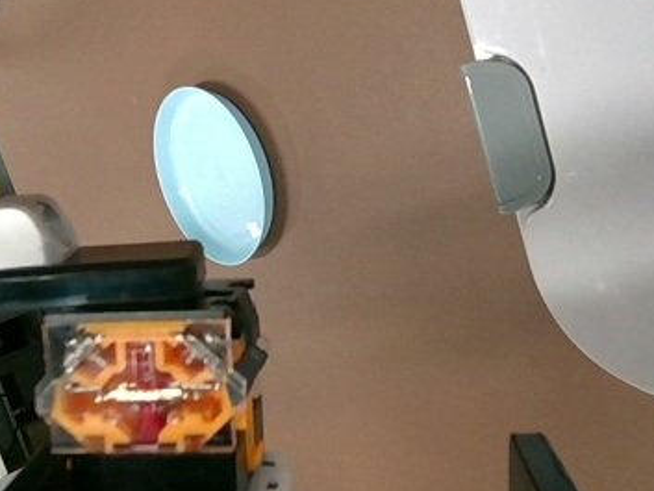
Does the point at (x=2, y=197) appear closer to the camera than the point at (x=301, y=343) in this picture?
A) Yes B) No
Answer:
A)
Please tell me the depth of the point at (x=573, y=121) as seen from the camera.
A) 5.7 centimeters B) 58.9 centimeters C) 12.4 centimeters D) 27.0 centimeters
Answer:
D)
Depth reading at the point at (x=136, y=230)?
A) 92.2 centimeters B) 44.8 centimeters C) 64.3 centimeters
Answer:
A)
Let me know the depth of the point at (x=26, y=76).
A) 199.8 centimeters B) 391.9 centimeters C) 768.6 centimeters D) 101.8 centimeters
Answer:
D)
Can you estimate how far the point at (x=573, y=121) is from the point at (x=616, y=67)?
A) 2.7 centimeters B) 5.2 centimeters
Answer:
A)
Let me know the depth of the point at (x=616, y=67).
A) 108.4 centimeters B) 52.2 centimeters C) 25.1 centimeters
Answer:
C)
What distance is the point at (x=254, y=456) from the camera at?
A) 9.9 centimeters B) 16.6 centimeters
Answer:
B)
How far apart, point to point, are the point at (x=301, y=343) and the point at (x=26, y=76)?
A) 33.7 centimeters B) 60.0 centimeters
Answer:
B)
